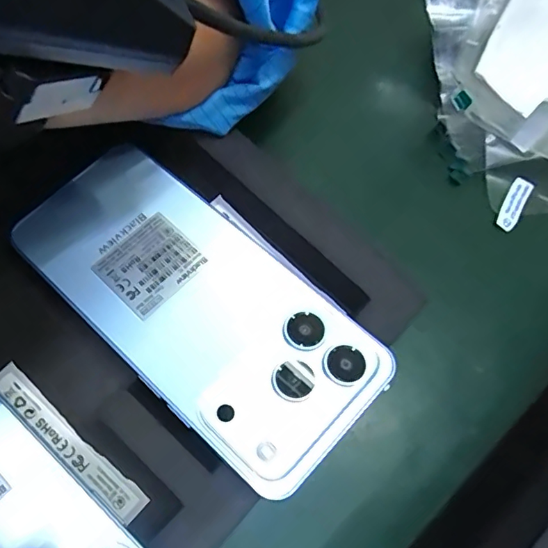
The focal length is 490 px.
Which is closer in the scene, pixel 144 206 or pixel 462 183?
pixel 144 206

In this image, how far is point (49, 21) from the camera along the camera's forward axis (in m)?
0.108

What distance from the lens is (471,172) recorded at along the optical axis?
289mm

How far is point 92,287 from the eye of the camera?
0.199 m

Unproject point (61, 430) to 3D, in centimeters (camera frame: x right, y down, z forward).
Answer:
(-9.0, 6.6, 19.0)

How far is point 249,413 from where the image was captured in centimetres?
18.1

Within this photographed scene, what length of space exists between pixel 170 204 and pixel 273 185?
4.8 centimetres

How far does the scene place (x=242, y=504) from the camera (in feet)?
0.580

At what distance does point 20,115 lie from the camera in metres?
0.123

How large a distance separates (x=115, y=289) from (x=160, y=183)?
0.186 ft

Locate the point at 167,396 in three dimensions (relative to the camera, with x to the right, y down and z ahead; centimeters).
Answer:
(-4.2, 4.8, 18.1)

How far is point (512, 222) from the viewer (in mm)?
286

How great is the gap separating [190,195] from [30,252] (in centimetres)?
7.5

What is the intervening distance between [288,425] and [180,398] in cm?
4.2

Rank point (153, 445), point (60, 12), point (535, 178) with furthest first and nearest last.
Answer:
point (535, 178) > point (153, 445) > point (60, 12)

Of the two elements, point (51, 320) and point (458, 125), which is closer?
point (51, 320)

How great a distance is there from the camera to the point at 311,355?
0.634ft

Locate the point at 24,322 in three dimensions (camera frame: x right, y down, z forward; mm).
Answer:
(-110, 22, 201)

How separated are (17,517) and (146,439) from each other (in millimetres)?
53

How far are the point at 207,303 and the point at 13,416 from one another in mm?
89

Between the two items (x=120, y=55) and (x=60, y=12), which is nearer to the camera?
(x=60, y=12)

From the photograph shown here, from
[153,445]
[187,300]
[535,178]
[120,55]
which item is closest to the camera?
[120,55]

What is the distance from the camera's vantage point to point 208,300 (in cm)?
20.2
